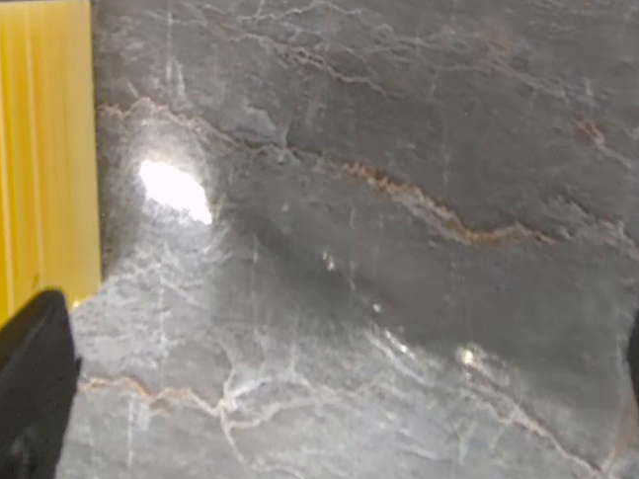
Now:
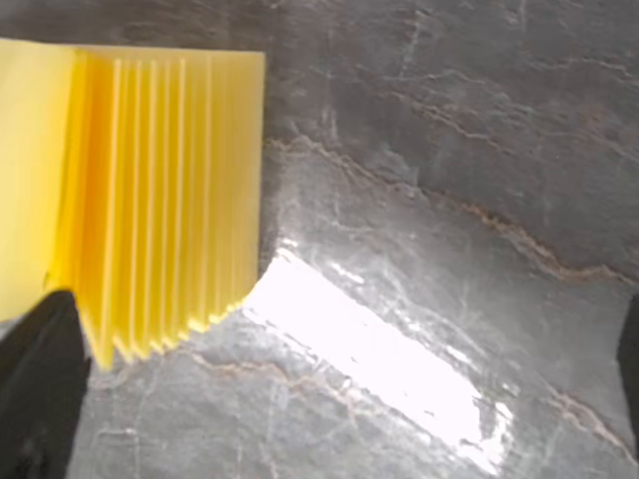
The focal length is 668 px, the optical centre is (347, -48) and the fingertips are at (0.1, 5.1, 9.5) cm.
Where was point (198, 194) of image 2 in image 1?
[12, 183]
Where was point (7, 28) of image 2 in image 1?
out of view
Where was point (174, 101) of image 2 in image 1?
out of view
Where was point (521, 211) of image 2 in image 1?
[415, 167]
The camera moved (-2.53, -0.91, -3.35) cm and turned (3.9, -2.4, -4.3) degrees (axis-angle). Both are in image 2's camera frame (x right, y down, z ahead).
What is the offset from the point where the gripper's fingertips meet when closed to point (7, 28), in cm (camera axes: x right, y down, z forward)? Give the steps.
Same point in image 1: out of view, so can't triangulate
Estimated depth ≈ 17.8 cm
Right of the camera = (x − centre x) × depth ÷ focal length = (7 − 347) × 17.8 ÷ 668 = -9.1 cm
Down from the camera = (y − centre y) × depth ÷ focal length = (28 − (-48)) × 17.8 ÷ 668 = 2.0 cm
From the fingertips = (right, down, depth) − fingertips = (-9.1, 2.0, 17.8) − (0.1, 5.1, 9.5) = (-9.2, -3.1, 8.3) cm
Between the fingers? no
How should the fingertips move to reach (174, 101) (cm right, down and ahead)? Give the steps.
Same point in image 1: out of view, so can't triangulate
Estimated depth ≈ 13.3 cm
Right of the camera ≈ -3.5 cm
Down from the camera ≈ 2.8 cm
From the fingertips = (right, down, depth) − fingertips = (-3.5, 2.8, 13.3) − (0.1, 5.1, 9.5) = (-3.6, -2.3, 3.8) cm
Between the fingers? no
